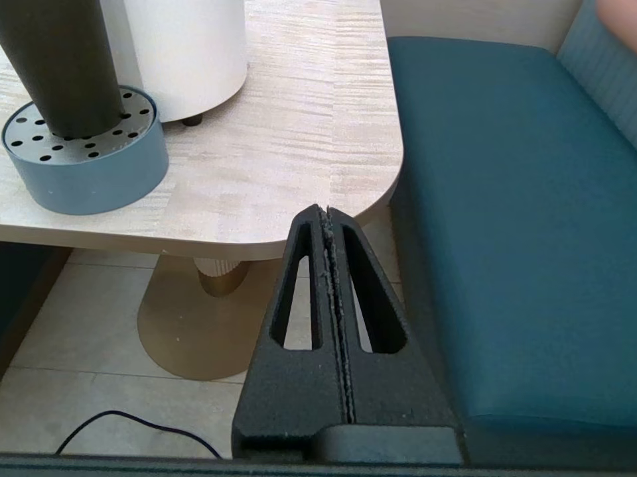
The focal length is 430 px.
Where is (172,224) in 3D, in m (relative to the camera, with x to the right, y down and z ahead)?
(-0.114, -0.011, 0.326)

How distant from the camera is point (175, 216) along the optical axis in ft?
1.09

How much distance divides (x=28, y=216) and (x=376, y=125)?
0.33 m

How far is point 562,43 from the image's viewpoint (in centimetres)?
138.3

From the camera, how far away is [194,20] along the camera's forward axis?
355 millimetres

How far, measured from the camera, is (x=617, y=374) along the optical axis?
599mm

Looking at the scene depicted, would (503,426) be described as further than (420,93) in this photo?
No

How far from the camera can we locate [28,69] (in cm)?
27.5

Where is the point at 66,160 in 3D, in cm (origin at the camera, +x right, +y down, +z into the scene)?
(-18.5, -5.7, 29.7)

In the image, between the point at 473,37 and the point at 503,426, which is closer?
the point at 503,426

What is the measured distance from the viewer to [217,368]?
0.98 m

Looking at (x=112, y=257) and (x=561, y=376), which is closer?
(x=561, y=376)

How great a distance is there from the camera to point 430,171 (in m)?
0.89

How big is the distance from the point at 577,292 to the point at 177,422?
0.80 m

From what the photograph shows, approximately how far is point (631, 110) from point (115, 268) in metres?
1.38

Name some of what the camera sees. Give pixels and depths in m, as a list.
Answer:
- tiled floor [83, 345]: 1.003 m
- perforated tray [86, 159]: 0.298 m
- teal bench seat [521, 232]: 0.776 m
- cup [57, 66]: 0.277 m

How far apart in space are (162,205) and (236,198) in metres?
0.06

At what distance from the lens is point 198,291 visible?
1126 millimetres
